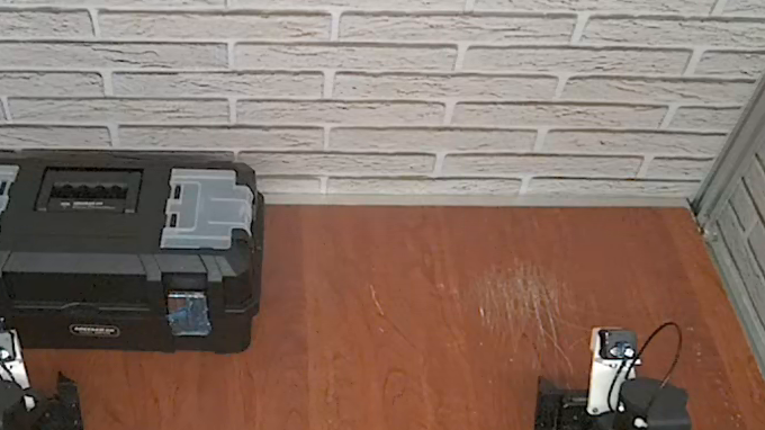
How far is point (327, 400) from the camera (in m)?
1.02
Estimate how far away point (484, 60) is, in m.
1.09
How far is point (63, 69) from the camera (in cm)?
109.9
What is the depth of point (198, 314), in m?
0.96
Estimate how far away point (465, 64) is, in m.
1.09
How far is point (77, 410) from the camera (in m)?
0.90
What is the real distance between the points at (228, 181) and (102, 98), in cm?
26.5
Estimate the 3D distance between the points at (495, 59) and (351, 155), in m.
0.25
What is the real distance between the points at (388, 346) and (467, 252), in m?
0.21
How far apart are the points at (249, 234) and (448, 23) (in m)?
0.38
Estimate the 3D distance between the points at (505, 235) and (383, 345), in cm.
27.4
